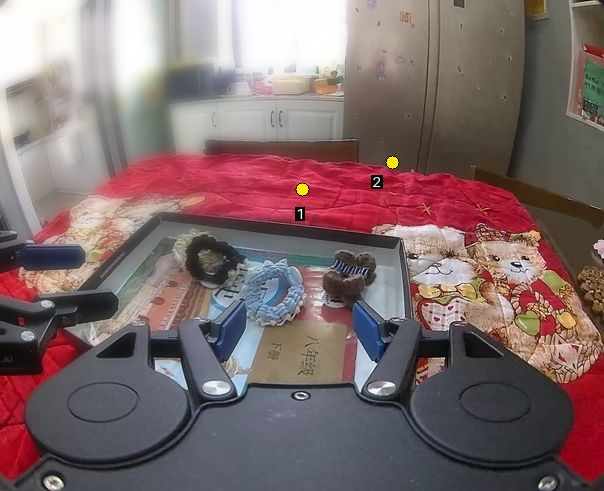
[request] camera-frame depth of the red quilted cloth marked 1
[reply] 47.9 centimeters
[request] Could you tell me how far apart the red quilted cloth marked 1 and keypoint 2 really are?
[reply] 100.2 centimeters
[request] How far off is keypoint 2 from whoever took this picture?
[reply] 132.1 centimeters
